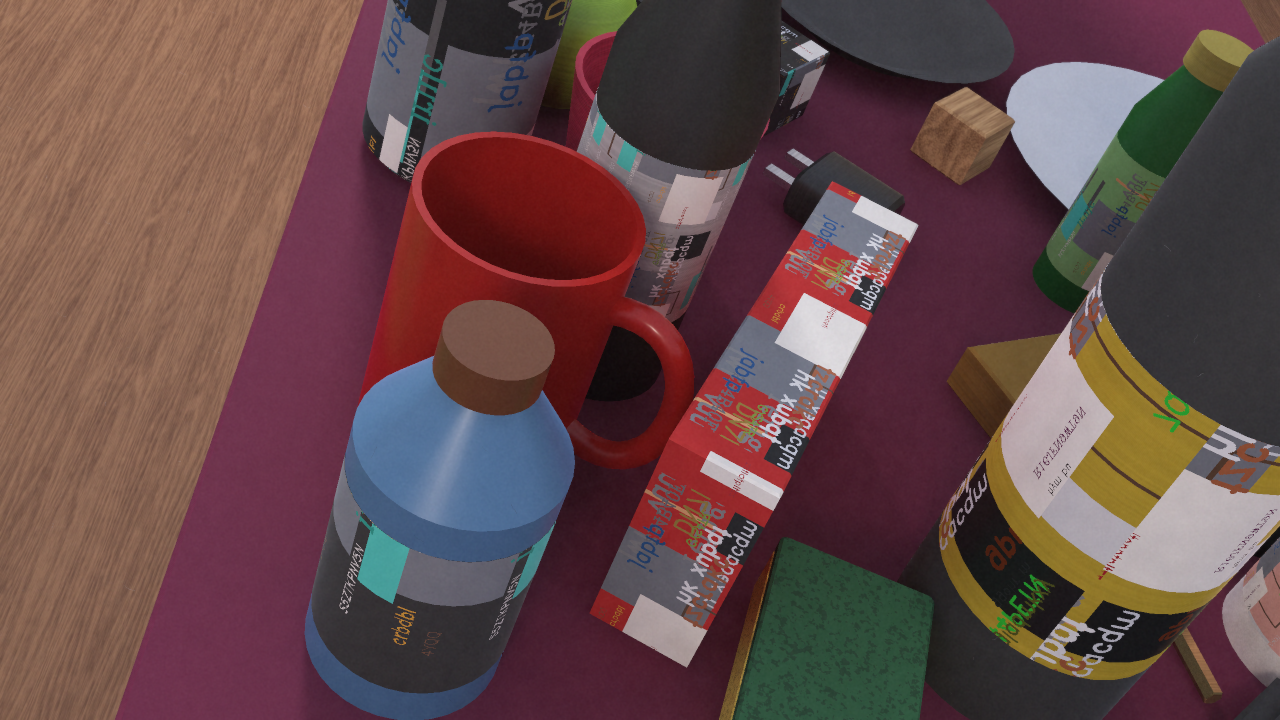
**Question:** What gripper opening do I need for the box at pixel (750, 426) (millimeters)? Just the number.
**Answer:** 37

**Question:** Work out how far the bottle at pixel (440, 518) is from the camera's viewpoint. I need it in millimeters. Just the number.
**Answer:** 380

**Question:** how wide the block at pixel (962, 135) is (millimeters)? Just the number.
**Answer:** 42

